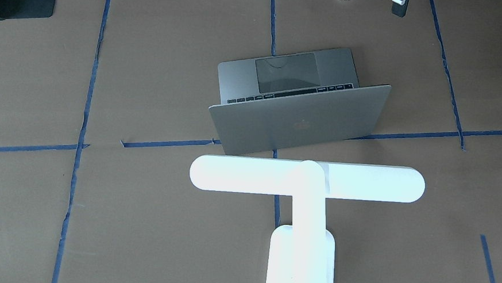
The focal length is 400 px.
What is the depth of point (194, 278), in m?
0.72
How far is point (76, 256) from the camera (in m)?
0.73
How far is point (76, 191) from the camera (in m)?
0.78
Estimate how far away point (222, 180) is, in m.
0.46
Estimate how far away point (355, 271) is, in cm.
73.8
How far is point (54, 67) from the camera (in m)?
0.88
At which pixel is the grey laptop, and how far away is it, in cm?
(275, 103), 65.2 cm
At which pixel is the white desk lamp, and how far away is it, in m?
(301, 259), 0.422 m
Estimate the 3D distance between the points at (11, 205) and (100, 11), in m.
0.46
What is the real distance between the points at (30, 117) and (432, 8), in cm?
95.1
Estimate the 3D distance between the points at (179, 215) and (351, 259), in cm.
33.9
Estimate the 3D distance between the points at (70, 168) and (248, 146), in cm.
36.0
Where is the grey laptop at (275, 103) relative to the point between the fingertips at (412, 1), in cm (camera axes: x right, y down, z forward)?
-22.0, 16.2, 2.1
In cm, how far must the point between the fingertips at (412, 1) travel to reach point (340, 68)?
29.7
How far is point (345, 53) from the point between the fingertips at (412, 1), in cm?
30.3
